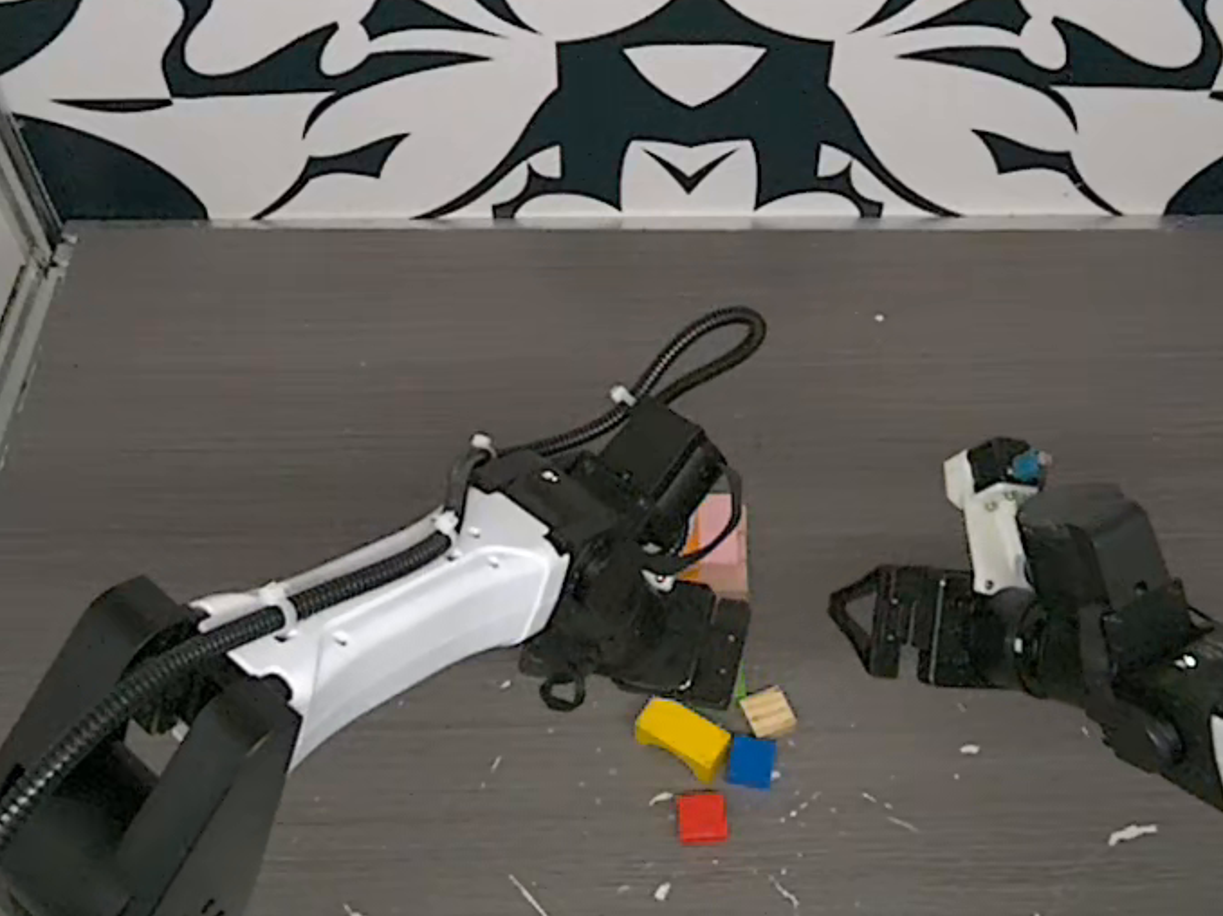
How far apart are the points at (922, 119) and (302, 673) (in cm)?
85.8
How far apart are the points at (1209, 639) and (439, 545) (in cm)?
37.6
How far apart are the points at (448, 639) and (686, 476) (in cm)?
19.0
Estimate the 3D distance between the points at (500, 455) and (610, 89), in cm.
57.0
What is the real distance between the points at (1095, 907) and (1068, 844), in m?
0.040
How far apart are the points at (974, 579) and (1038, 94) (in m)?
0.553
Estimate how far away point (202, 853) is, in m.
0.482
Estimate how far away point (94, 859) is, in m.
0.468
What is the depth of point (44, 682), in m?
0.495
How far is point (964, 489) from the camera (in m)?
0.820
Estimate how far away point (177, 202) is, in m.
1.260
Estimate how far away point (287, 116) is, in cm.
118.9
